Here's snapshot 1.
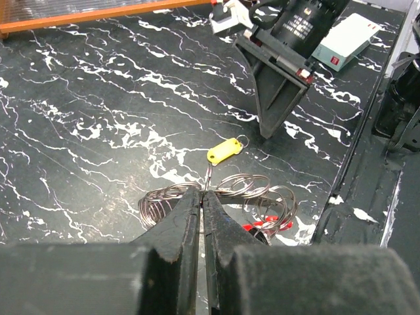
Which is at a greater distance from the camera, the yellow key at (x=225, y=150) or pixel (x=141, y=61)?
pixel (x=141, y=61)
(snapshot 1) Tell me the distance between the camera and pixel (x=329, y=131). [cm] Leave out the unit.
41
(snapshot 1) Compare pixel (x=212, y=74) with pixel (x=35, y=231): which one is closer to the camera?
pixel (x=35, y=231)
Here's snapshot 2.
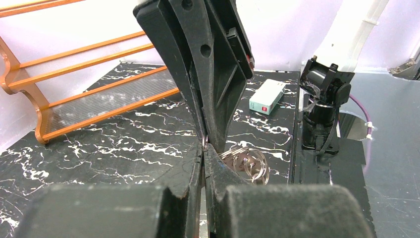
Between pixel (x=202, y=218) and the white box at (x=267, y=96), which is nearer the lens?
pixel (x=202, y=218)
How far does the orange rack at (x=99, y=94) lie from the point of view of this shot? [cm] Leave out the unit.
70
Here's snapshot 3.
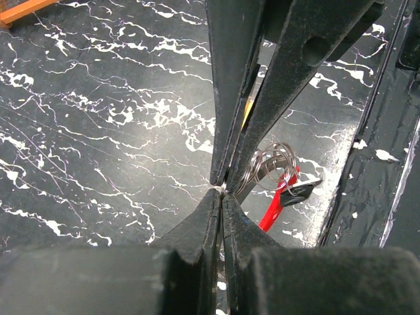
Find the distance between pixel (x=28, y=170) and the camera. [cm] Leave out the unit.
44
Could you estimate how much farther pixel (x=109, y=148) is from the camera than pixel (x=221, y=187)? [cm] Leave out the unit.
29
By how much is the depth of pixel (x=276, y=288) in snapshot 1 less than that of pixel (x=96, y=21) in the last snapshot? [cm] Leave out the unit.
46
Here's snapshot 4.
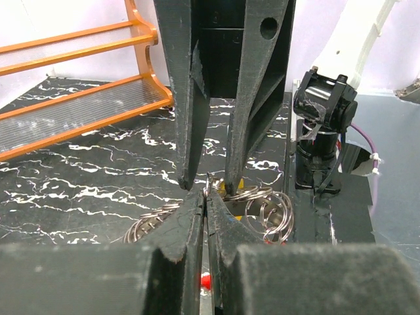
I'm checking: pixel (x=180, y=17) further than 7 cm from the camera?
Yes.
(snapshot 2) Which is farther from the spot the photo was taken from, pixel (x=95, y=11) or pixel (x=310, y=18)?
pixel (x=95, y=11)
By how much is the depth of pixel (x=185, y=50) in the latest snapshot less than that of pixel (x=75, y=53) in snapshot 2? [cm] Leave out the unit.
48
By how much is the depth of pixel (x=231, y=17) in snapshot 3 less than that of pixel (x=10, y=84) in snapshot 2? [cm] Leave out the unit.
41
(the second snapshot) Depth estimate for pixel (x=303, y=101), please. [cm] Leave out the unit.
55
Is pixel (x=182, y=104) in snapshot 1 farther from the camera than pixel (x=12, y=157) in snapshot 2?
No.
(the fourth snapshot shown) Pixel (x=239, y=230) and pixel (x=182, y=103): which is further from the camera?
pixel (x=182, y=103)
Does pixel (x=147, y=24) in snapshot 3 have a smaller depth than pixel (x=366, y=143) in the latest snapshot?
Yes.
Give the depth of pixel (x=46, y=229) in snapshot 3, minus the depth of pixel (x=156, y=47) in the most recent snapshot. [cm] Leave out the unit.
-34
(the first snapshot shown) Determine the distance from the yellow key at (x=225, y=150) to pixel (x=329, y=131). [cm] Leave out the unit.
16
